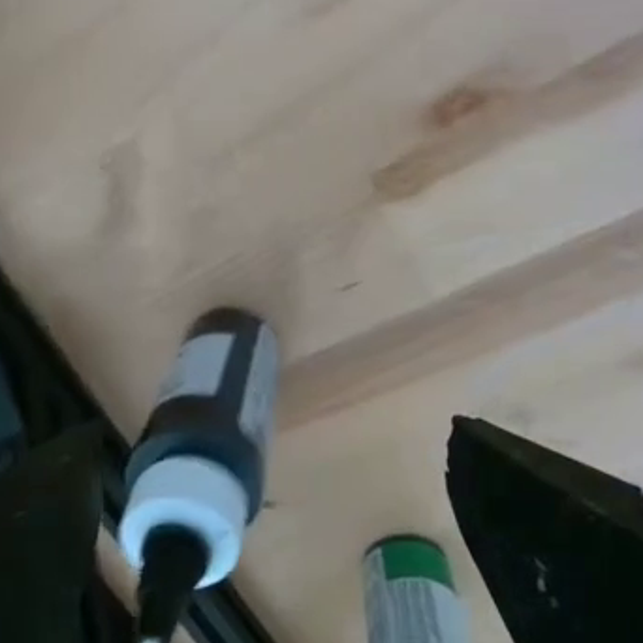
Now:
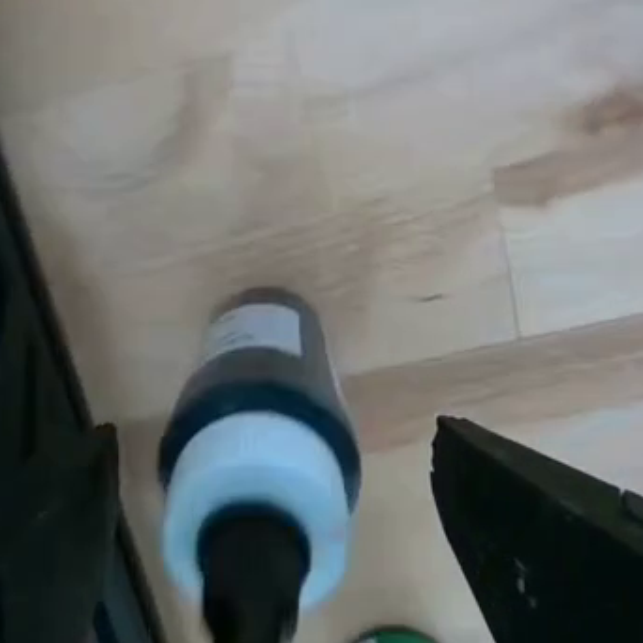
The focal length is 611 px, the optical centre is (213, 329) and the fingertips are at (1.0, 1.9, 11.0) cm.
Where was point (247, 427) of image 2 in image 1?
[170, 470]
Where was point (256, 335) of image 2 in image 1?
[187, 381]
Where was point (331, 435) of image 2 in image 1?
[232, 462]
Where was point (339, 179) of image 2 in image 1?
[250, 213]
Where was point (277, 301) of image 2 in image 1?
[218, 328]
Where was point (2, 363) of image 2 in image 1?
[29, 427]
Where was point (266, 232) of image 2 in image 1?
[206, 266]
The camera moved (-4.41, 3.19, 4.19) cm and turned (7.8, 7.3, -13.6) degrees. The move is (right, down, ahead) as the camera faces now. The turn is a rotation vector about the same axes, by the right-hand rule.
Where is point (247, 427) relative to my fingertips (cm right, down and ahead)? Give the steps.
Match in image 1: (170, 470)
Lens distortion: small
With the camera's turn undone = (170, 470) rotated by (-7.8, -7.3, 13.6) degrees = (43, 540)
Disparity in x = 43 - 247 = -204 px
Pixels from centre = 43 - 213 = -170 px
Depth = (focal length × move right - pixels from centre × move ahead) / disparity = (611 × (-4.41) - (-170) × 4.19) / (-204) = (-2694.51 - (-712.3)) / (-204) = -1982.21 / (-204) = 9.7 cm
Right of the camera = (x - centre x) × depth / focal length = (247 - 213) × 9.7 / 611 = 0.5 cm
Down from the camera = (y - centre y) × depth / focal length = (427 - 329) × 9.7 / 611 = 1.6 cm
From the fingertips = (right, down, depth) - fingertips = (0.5, 1.6, 9.7) - (1.0, 1.9, 11.0) = (-0.5, -0.3, -1.3) cm
Would the fingertips close on that exact spot? yes
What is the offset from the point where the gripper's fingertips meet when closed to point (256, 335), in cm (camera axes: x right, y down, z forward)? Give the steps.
Match in image 1: (187, 381)
Lens distortion: small
With the camera's turn undone = (187, 381) rotated by (-7.8, -7.3, 13.6) degrees = (85, 450)
Disparity in x = 85 - 256 = -171 px
Pixels from centre = 85 - 213 = -128 px
Depth = (focal length × move right - pixels from centre × move ahead) / disparity = (611 × (-4.41) - (-128) × 4.19) / (-171) = (-2694.51 - (-536.32)) / (-171) = -2158.19 / (-171) = 12.6 cm
Right of the camera = (x - centre x) × depth / focal length = (256 - 213) × 12.6 / 611 = 0.9 cm
Down from the camera = (y - centre y) × depth / focal length = (335 - 329) × 12.6 / 611 = 0.1 cm
From the fingertips = (right, down, depth) - fingertips = (0.9, 0.1, 12.6) - (1.0, 1.9, 11.0) = (-0.1, -1.8, 1.6) cm
Would the fingertips close on that exact spot? no
